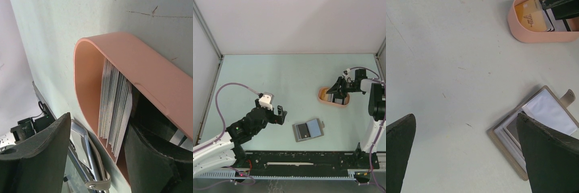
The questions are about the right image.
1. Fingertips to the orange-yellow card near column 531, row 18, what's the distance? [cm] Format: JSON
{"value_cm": 33.9}
